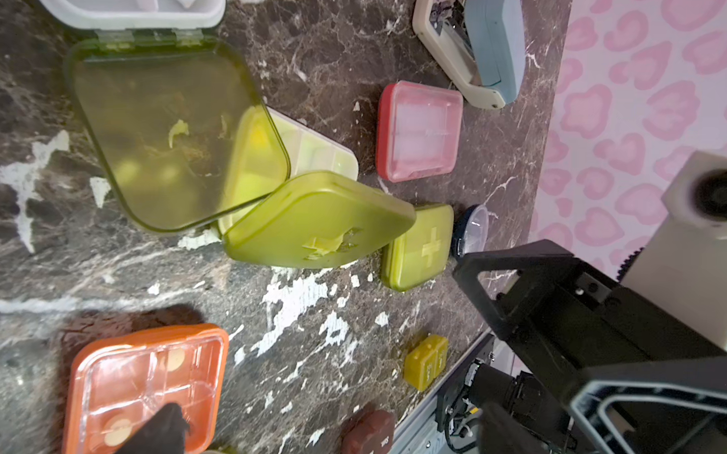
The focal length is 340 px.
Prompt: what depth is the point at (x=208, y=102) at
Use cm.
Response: Roughly 16 cm from the viewpoint.

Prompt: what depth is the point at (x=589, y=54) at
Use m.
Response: 0.68 m from the camera.

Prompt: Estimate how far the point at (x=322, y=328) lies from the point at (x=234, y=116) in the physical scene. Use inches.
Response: It's about 6 in.

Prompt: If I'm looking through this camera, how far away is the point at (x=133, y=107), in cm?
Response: I'd say 13 cm.

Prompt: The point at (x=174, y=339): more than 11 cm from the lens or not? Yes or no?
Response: Yes.

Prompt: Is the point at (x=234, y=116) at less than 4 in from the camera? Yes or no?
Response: No.

